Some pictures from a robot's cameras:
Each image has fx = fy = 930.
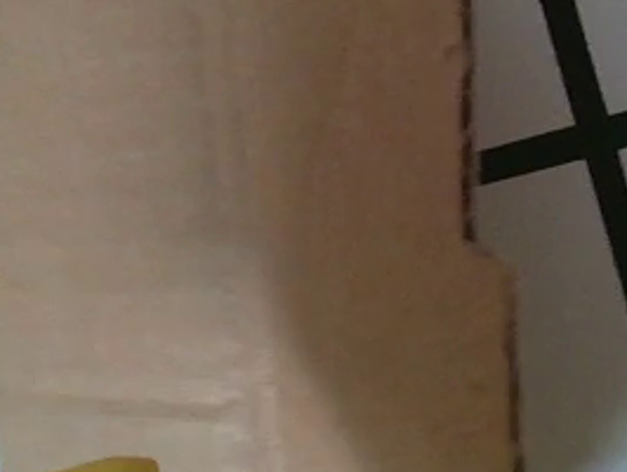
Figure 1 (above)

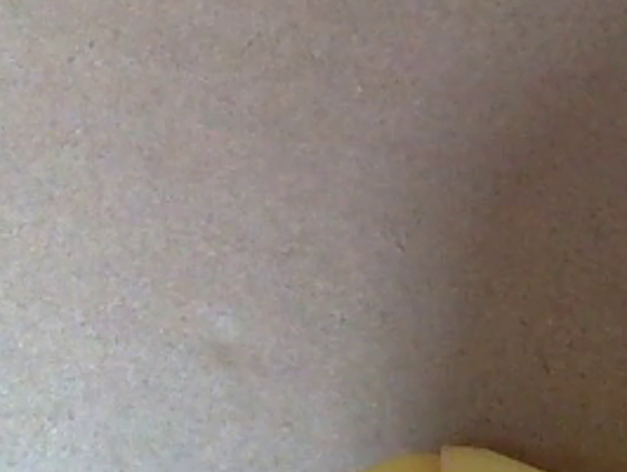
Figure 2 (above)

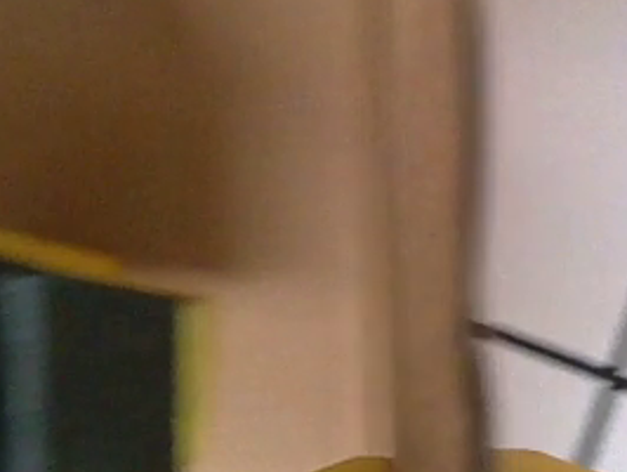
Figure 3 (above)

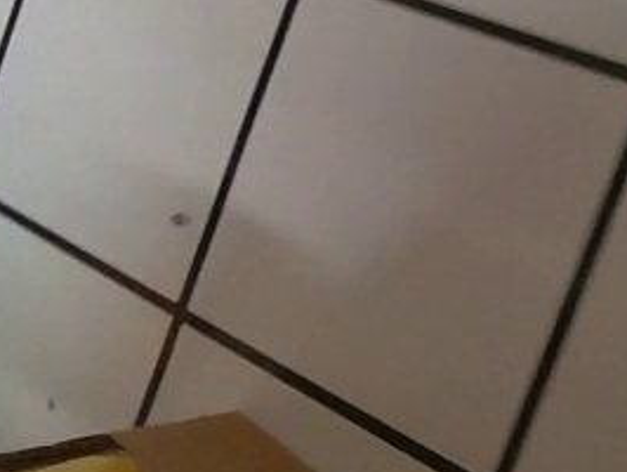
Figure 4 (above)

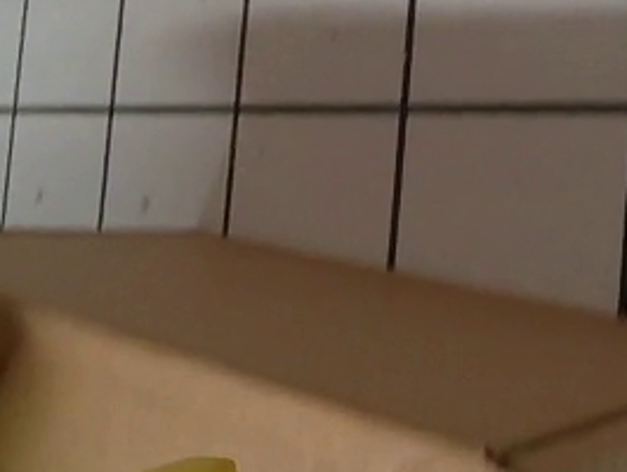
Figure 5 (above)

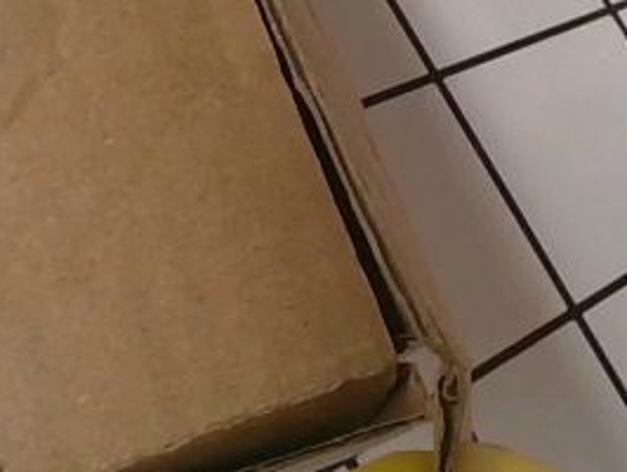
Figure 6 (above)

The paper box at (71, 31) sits 0.208 m from the camera.
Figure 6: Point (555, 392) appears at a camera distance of 0.313 m.
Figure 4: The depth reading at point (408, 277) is 0.228 m.
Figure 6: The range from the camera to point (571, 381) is 0.316 m.
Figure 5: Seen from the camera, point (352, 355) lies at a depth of 0.213 m.
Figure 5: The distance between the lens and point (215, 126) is 0.445 m.
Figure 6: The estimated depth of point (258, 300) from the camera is 0.184 m.
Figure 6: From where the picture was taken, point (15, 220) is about 0.192 m away.
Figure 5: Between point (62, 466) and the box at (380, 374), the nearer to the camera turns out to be the box at (380, 374).
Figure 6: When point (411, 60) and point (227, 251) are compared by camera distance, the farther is point (411, 60).
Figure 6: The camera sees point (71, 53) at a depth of 0.206 m.
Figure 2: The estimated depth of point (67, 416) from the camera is 0.118 m.
